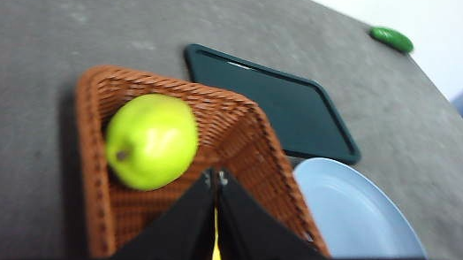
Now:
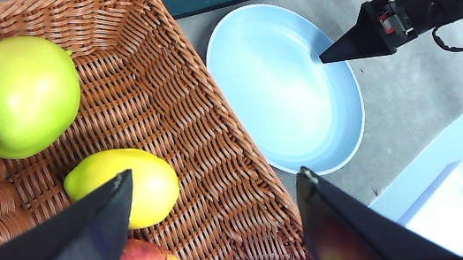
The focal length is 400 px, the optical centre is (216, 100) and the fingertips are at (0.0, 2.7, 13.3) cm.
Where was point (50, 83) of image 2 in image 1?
[181, 131]
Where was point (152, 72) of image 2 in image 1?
[244, 174]
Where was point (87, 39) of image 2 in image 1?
[200, 131]
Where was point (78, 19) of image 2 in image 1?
[201, 111]
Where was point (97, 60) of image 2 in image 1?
[199, 153]
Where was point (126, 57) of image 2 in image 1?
[224, 158]
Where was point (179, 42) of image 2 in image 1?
[277, 151]
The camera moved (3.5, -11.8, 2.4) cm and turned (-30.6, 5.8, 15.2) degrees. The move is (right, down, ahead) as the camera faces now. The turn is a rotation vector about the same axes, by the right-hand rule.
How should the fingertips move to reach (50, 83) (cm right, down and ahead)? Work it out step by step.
Same point in image 1: (181, 131)
Lens distortion: small
Without the rotation = (181, 131) rotated by (30.6, -5.8, -15.2) degrees = (113, -79)
Disparity in y = -79 - 83 = -162 px
Pixels from centre = -79 - 100 = -179 px
Depth = (focal length × move down - pixels from centre × move ahead) / disparity = (400 × (-11.8) - (-179) × 2.4) / (-162) = (-4720 - (-429.6)) / (-162) = -4290.4 / (-162) = 26.5 cm
Right of the camera = (x - centre x) × depth / focal length = (50 - 216) × 26.5 / 400 = -11.0 cm
Down from the camera = (y - centre y) × depth / focal length = (83 - 100) × 26.5 / 400 = -1.1 cm
Offset = (right, down, depth) - fingertips = (-11.0, -1.1, 26.5) - (0.0, 2.7, 13.3) = (-11.0, -3.8, 13.2) cm
Would the fingertips close on that exact spot? no
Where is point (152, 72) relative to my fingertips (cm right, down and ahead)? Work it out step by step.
Same point in image 1: (244, 174)
Lens distortion: small
Without the rotation = (244, 174) rotated by (30.6, -5.8, -15.2) degrees = (193, -49)
Disparity in y = -49 - 72 = -121 px
Pixels from centre = -49 - 100 = -149 px
Depth = (focal length × move down - pixels from centre × move ahead) / disparity = (400 × (-11.8) - (-149) × 2.4) / (-121) = (-4720 - (-357.6)) / (-121) = -4362.4 / (-121) = 36.1 cm
Right of the camera = (x - centre x) × depth / focal length = (152 - 216) × 36.1 / 400 = -5.8 cm
Down from the camera = (y - centre y) × depth / focal length = (72 - 100) × 36.1 / 400 = -2.5 cm
Offset = (right, down, depth) - fingertips = (-5.8, -2.5, 36.1) - (0.0, 2.7, 13.3) = (-5.8, -5.2, 22.8) cm
Would the fingertips close on that exact spot? no
